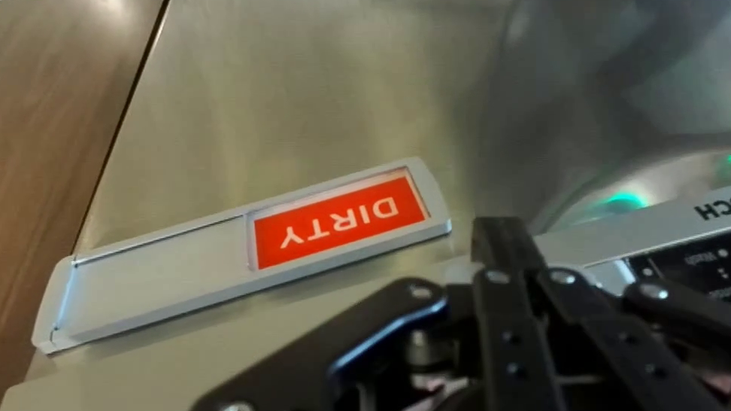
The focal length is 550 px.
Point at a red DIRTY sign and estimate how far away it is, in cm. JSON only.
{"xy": [299, 232], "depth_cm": 24.4}
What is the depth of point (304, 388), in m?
0.091
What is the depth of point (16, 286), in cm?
27.7
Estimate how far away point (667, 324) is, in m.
0.112
